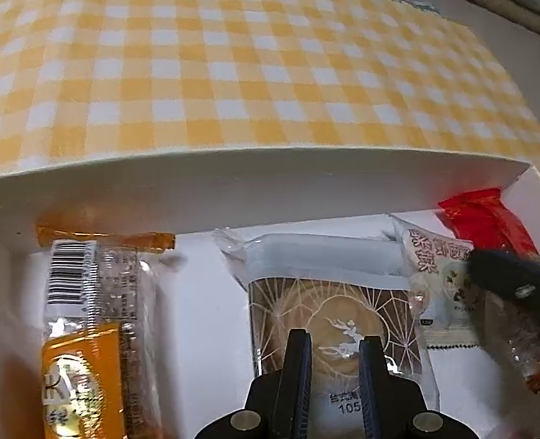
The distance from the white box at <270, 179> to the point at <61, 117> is 0.136 m.
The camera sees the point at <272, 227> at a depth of 0.177 m.
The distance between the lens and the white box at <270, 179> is 0.153 m.
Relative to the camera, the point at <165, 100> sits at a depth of 0.224 m.
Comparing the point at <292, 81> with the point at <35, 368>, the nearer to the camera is the point at <35, 368>.
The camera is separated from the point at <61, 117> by 0.197 m.
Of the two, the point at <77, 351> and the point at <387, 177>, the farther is the point at <387, 177>.
